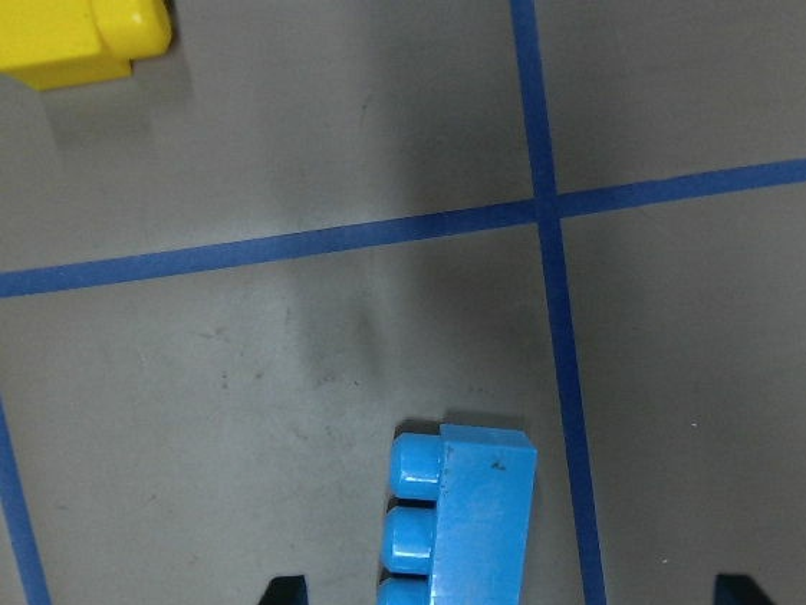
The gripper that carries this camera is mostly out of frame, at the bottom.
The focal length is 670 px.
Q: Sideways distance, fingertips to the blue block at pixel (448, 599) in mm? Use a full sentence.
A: Relative to the jaws, the side-to-side position of the blue block at pixel (448, 599) is 19 millimeters left.
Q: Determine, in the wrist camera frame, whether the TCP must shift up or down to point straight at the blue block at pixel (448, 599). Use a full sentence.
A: In the camera picture, the vertical way to aim at the blue block at pixel (448, 599) is down.
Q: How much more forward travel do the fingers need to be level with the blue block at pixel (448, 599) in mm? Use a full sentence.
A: Only counting the approach direction, the blue block at pixel (448, 599) is forward of the fingertip plane by 102 millimeters.
